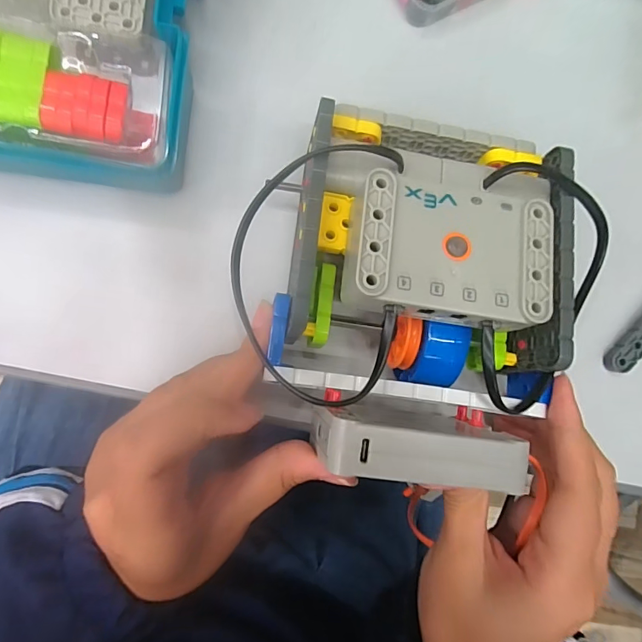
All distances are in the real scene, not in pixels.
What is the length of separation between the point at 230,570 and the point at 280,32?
1.191 ft

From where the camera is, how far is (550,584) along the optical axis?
0.547 feet

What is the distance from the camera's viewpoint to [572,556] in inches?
6.61

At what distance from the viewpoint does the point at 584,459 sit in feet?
0.58

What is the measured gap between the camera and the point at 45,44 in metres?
0.17

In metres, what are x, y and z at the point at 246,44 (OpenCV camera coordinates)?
(-0.041, -0.149, 0.228)

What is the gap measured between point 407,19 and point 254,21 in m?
0.09

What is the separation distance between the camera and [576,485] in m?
0.17

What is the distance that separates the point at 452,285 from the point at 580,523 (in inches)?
4.12

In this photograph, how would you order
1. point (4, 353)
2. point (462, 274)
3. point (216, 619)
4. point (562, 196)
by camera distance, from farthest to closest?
1. point (216, 619)
2. point (4, 353)
3. point (562, 196)
4. point (462, 274)

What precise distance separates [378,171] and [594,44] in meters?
0.20

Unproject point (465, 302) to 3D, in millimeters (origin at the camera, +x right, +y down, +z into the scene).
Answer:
(53, -7, 161)

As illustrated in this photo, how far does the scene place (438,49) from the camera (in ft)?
0.81

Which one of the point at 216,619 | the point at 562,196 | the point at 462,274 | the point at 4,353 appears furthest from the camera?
the point at 216,619

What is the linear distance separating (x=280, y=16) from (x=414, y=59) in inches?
3.08

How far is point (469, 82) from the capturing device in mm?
252

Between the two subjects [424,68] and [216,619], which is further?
[216,619]

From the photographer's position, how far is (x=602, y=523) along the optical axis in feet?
0.57

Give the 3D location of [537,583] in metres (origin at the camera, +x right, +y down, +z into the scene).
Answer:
(0.082, 0.101, 0.169)

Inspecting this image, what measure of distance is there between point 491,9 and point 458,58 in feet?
0.11

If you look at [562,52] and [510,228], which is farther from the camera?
[562,52]

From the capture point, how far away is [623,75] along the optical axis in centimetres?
26.0

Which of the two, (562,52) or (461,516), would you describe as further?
(562,52)
